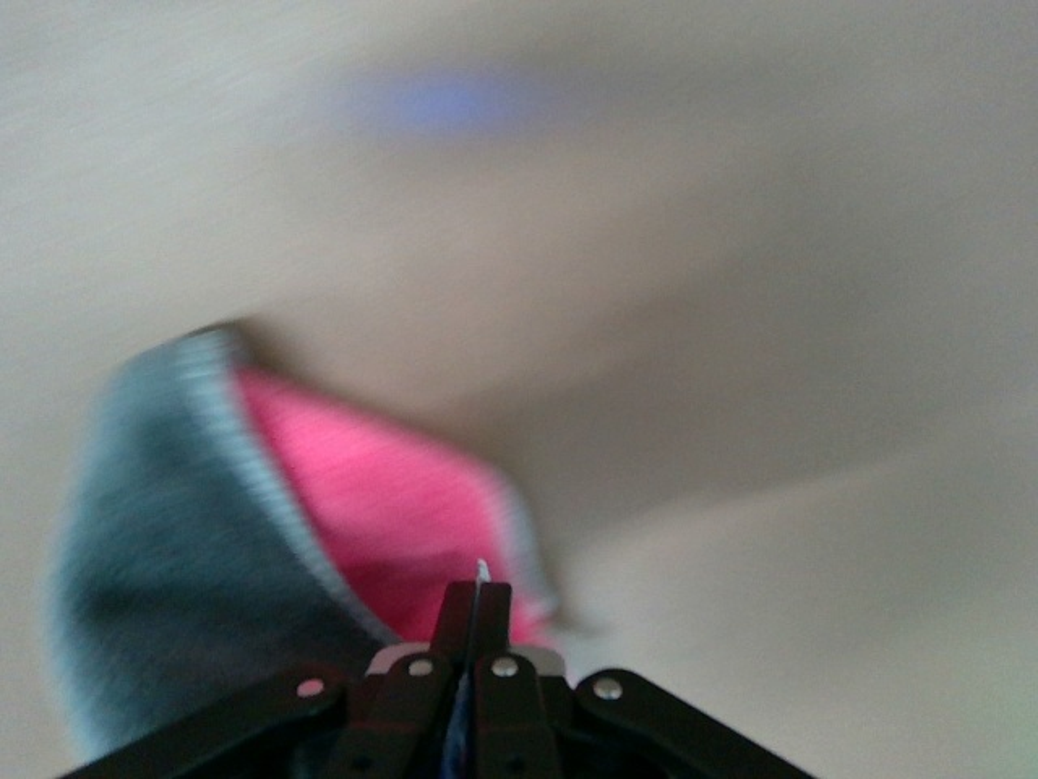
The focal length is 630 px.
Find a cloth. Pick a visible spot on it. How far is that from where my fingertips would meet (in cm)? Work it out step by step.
Where the fingertips would meet: at (481, 620), depth: about 16.4 cm
Cloth: at (261, 526), depth: about 17.6 cm
Ahead = object depth - fingertip depth = 17.6 - 16.4 = 1.2 cm
Right of the fingertips: about -6.3 cm
Down from the fingertips: about -2.2 cm
Straight-line distance = sqrt(ahead^2 + right^2 + down^2) = sqrt(1.2^2 + (-6.3)^2 + (-2.2)^2) = 6.8 cm
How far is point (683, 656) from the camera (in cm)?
22.9
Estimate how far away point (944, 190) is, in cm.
15.9
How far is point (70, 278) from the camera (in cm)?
15.2
